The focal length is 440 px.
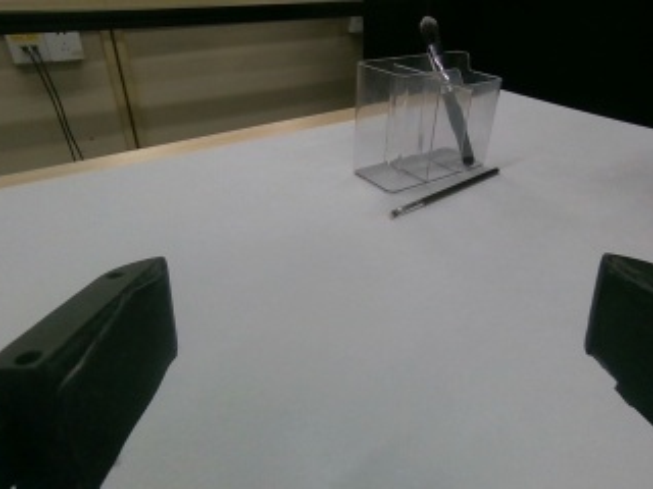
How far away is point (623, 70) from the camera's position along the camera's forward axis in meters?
0.786

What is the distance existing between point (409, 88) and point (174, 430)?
283 millimetres

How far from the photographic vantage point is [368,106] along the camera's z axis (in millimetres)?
373

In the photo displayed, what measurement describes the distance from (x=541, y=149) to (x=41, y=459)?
52.2 cm

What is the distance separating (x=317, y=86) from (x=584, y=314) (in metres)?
1.658

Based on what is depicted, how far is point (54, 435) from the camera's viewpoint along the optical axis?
2.39 inches

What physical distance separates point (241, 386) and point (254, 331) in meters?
0.038

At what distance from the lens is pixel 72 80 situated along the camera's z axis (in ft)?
4.200

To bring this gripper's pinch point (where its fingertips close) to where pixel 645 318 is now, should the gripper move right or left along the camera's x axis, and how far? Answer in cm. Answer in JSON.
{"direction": "right", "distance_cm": 4.5}

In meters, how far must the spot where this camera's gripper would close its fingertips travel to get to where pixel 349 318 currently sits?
0.144

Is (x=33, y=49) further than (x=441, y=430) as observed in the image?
Yes

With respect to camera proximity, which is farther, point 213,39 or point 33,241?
point 213,39

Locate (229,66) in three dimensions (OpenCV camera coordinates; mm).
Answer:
(-333, -615, 1530)

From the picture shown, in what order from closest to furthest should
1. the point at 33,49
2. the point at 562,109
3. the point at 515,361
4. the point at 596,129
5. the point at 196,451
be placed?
the point at 196,451 → the point at 515,361 → the point at 596,129 → the point at 562,109 → the point at 33,49

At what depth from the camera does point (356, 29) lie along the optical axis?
1.740 metres

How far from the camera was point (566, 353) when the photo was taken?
0.231 metres

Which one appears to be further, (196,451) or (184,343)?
(184,343)

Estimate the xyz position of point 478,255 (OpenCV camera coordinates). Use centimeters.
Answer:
(10.7, 0.8, 30.9)

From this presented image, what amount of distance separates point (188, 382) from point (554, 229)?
0.938 ft

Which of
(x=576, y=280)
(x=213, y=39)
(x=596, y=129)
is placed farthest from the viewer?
(x=213, y=39)

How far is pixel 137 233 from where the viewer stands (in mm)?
328

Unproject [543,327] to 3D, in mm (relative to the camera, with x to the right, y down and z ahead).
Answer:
(124, 47, 248)

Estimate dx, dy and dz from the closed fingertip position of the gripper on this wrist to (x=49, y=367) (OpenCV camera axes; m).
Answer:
(-0.049, 0.009, -0.053)

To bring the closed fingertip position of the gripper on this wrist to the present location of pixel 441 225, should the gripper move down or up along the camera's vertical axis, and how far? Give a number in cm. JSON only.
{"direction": "up", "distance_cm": 2.3}

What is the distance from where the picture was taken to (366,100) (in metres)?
0.374

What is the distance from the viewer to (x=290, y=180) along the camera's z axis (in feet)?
1.338

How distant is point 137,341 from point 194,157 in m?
0.397
